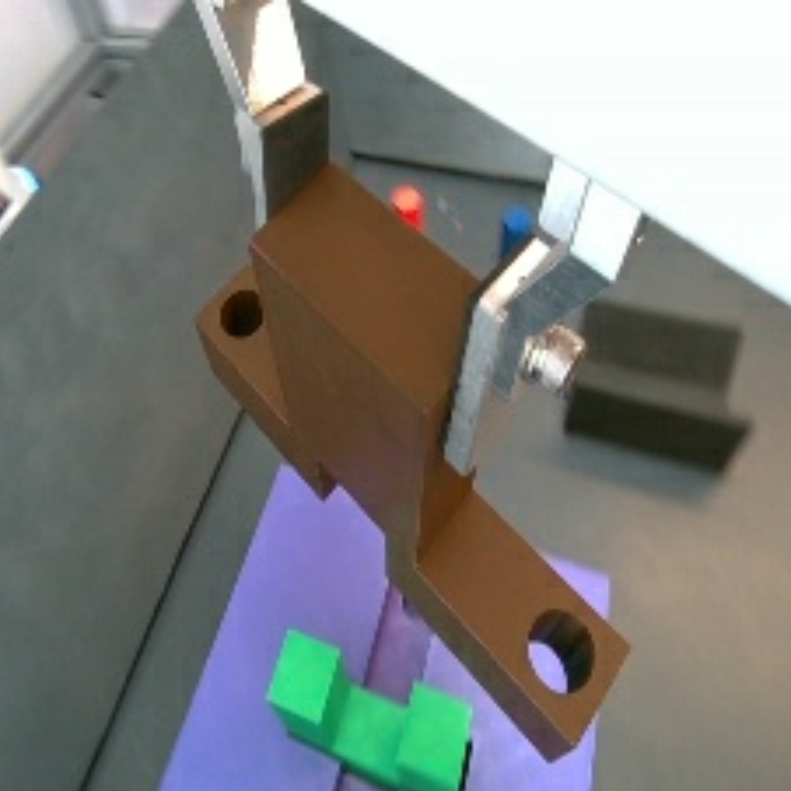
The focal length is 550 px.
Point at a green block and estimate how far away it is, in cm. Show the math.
Location: (435, 740)
Edge pixels: (404, 740), (465, 755)
Size in the image = sqrt((465 - 404)^2 + (755 - 740)^2) = 63 px
Physical size ≈ 2.9 cm
Depth = focal length * physical size / size in the image = 550 * 2.9 / 63 = 25.3 cm
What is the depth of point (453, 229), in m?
0.574
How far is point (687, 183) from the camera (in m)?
0.062
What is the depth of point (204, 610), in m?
0.426
